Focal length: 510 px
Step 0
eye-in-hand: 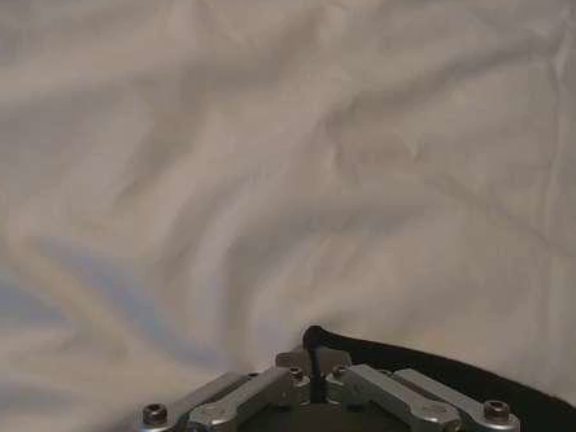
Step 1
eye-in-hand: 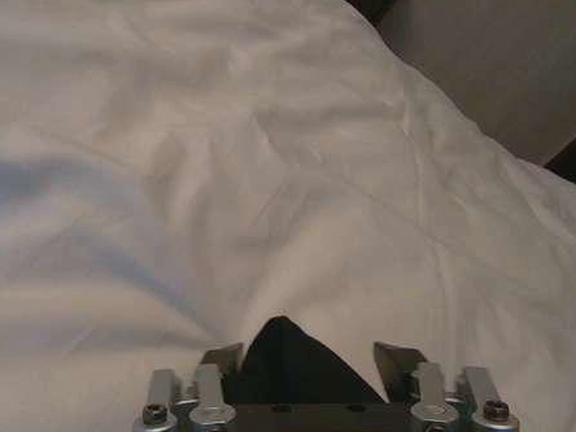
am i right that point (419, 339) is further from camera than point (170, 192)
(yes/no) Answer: Yes.
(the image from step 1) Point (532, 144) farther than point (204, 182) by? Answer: 3.159 metres.
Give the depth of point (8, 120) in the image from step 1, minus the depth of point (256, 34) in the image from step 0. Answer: -0.144 metres.
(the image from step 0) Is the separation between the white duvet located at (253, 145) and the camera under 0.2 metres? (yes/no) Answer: No.
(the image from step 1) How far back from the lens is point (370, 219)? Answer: 0.358 metres.
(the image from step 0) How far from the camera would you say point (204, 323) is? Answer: 0.206 metres.
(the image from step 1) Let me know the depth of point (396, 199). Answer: 0.448 metres.
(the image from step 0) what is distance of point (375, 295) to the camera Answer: 0.254 metres.
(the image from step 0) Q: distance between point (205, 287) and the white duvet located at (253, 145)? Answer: 0.092 metres.
